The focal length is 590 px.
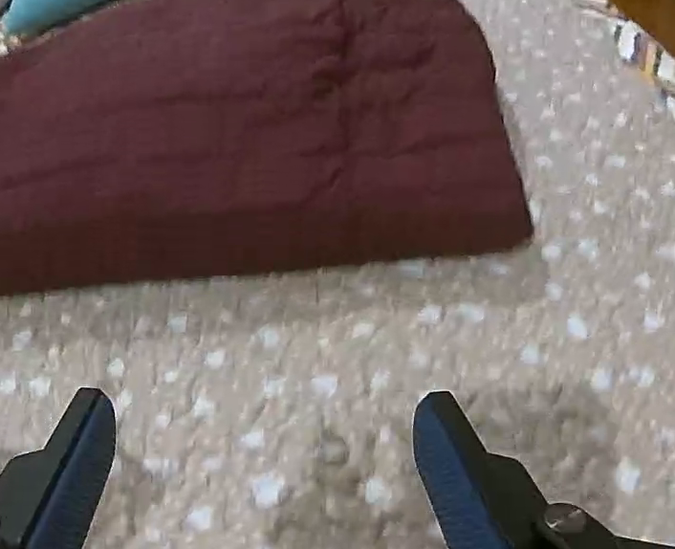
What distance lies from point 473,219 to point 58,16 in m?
0.799

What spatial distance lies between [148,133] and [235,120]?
0.186 ft

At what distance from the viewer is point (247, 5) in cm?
47.6

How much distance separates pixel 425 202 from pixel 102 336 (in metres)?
0.211

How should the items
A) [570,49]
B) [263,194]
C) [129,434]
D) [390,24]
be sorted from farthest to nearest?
[570,49], [390,24], [263,194], [129,434]

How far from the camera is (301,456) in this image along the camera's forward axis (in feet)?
0.906

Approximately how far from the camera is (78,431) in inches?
3.80

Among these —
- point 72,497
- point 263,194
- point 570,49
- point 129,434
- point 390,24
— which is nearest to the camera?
point 72,497

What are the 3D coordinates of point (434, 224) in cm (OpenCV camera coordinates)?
(5.6, -2.8, 33.7)

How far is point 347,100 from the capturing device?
1.292ft

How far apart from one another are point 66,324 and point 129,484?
0.132 meters

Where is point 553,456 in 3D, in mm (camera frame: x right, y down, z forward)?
(105, 87, 262)

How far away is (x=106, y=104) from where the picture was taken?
0.373 metres

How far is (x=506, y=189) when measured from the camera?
0.330 metres

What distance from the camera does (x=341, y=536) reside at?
0.247 metres

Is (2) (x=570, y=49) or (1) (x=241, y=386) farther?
(2) (x=570, y=49)

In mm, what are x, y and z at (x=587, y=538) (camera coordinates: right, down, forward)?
(38, 39, 76)

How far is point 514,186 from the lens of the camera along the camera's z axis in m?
0.330

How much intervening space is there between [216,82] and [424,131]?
0.144m

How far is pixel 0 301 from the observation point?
376mm

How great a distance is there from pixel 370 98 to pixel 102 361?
0.814 ft

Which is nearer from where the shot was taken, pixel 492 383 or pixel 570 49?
pixel 492 383

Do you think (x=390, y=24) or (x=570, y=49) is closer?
(x=390, y=24)
